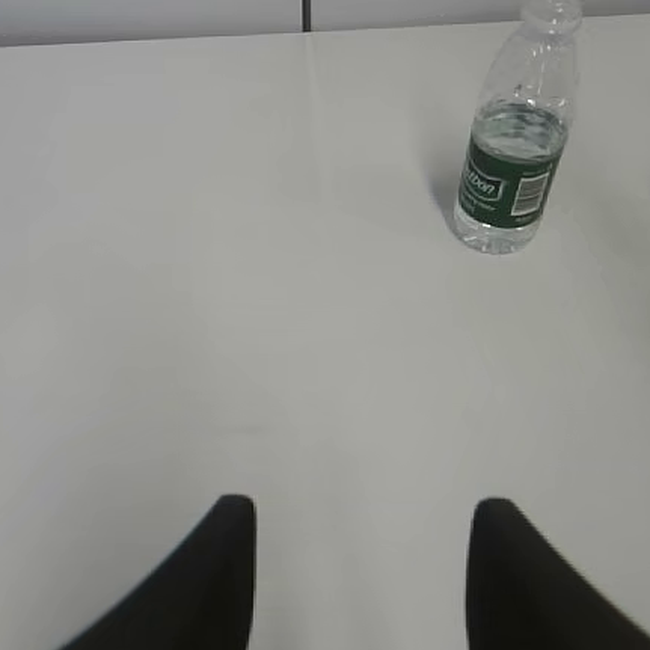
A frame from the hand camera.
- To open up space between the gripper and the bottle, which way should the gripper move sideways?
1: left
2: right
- 1
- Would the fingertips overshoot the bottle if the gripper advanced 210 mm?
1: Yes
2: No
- 2
